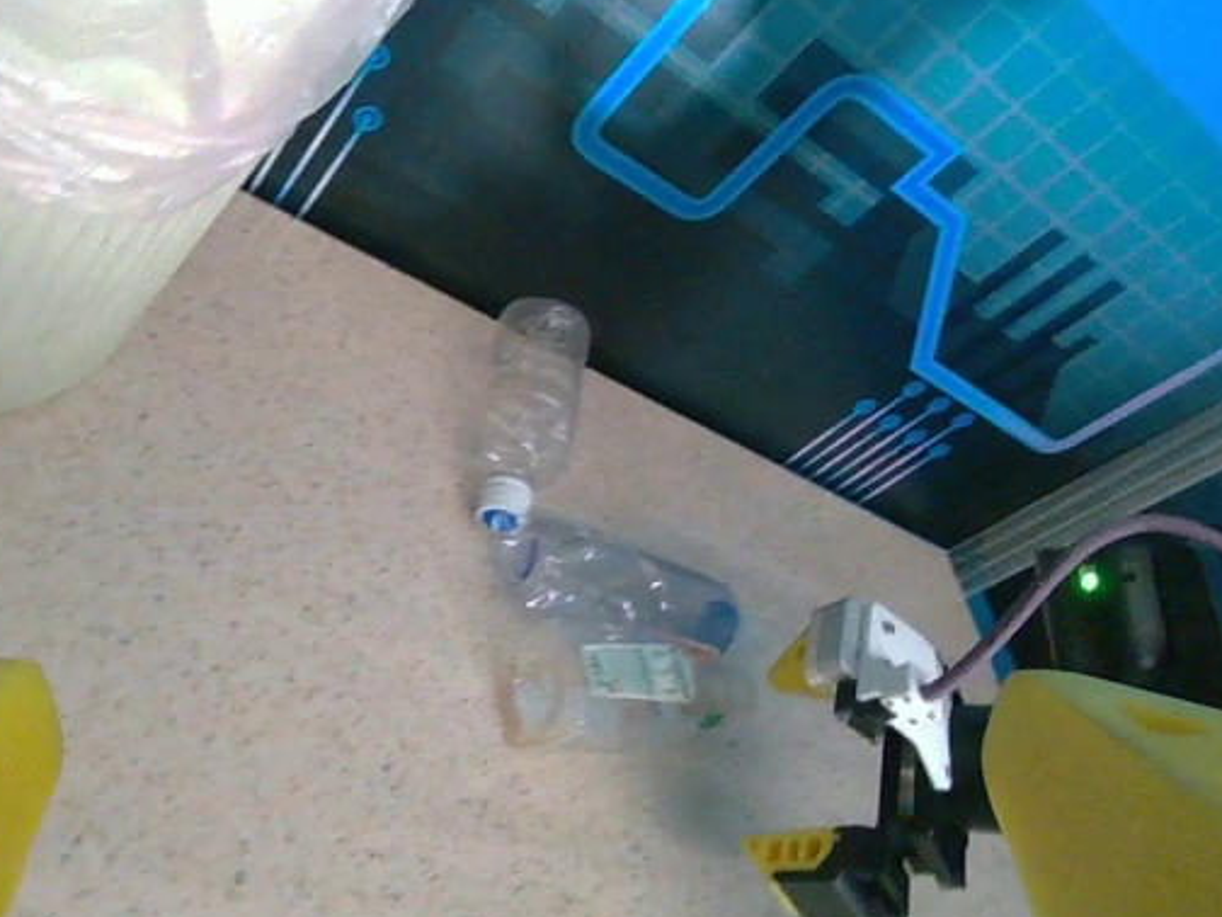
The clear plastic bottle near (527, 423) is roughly 5.9 cm across.
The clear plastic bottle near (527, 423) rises 6.8 cm from the table.
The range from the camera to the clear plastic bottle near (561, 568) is 52.9 cm.
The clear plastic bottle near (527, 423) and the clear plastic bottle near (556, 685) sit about 16.0 cm from each other.
